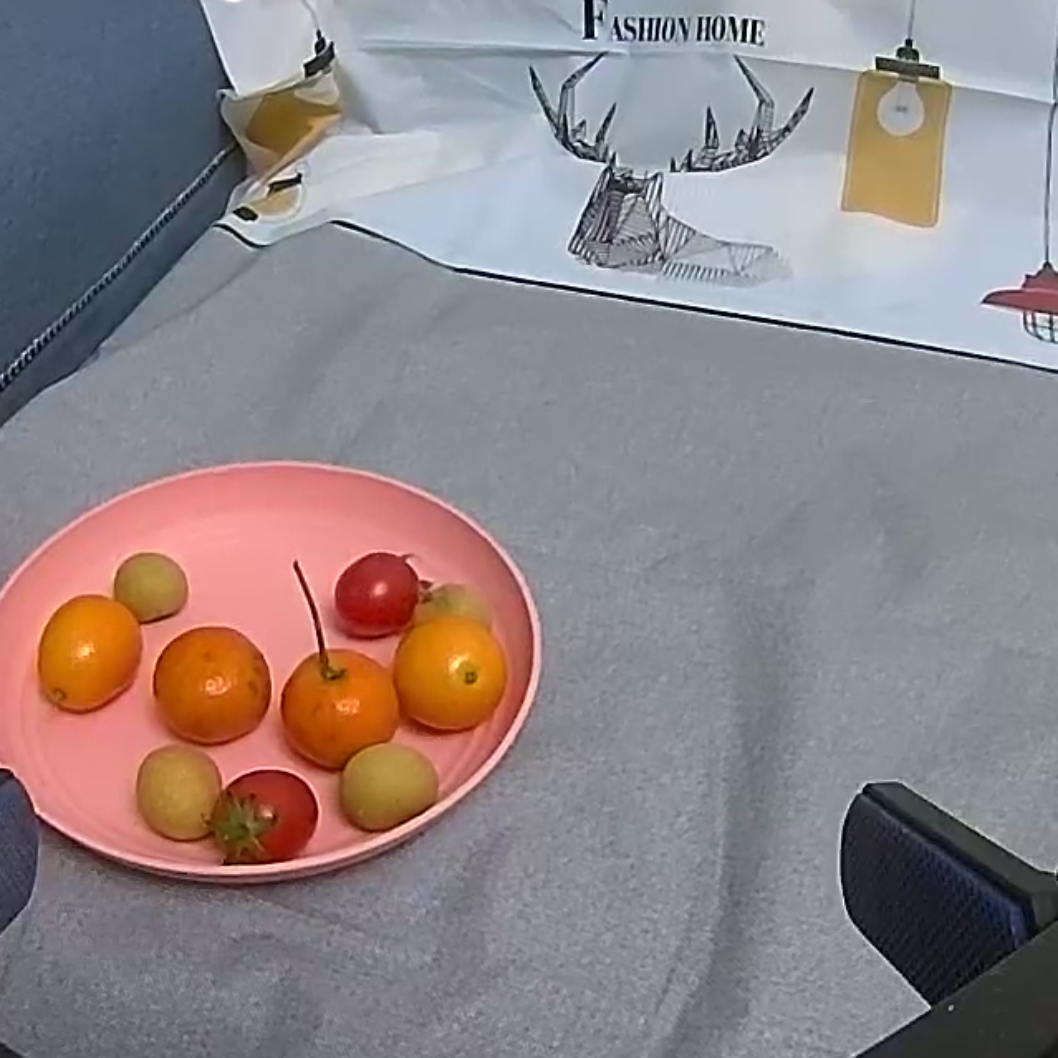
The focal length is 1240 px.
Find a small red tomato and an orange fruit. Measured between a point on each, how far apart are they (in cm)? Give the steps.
Small red tomato: pixel (264, 817), depth ≈ 36.2 cm
Orange fruit: pixel (207, 682), depth ≈ 40.1 cm
Gap across the image ≈ 4.2 cm
Depth gap = 40.1 - 36.2 = 3.9 cm
Distance = √(gap across the image² + depth gap²) = √(4.2² + 3.9²) = 5.7 cm
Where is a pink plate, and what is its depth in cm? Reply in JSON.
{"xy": [235, 525], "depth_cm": 49.5}
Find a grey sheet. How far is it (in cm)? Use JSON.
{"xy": [815, 562], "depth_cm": 48.8}
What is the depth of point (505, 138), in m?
0.781
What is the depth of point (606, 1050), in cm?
32.4
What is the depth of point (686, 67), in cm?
73.0
